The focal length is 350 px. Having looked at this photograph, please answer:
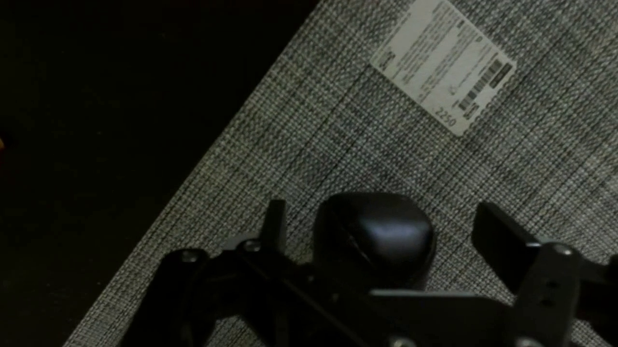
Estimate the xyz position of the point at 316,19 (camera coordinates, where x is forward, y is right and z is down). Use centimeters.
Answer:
(16.4, 0.2, -7.2)

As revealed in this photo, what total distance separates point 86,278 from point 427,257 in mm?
175

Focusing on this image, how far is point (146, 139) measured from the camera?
173 millimetres

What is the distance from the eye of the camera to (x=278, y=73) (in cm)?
16.9

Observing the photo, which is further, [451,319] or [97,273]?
[97,273]

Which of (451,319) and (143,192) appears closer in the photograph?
(451,319)

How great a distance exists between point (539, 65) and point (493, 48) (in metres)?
0.025

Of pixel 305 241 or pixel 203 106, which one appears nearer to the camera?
pixel 203 106

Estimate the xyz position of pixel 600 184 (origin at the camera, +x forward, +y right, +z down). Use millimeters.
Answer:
(191, 156, 5)

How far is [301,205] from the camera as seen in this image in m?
0.186

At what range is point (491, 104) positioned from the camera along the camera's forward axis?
177 millimetres

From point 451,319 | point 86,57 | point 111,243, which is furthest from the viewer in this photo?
point 111,243

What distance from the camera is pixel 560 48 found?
6.79 inches

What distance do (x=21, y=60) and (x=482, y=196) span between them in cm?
23.4

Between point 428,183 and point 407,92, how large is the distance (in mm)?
49

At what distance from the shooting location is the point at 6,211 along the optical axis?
0.177 m

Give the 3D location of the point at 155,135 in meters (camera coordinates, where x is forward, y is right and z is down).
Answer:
(0.173, -0.076, -0.019)

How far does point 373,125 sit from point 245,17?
3.10 inches

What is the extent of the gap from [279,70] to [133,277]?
0.134 metres

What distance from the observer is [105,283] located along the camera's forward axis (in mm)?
190

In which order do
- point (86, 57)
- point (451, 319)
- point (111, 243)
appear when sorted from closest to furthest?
point (451, 319) → point (86, 57) → point (111, 243)

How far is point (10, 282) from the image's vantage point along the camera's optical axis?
18.7 cm

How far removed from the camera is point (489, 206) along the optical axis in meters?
0.150
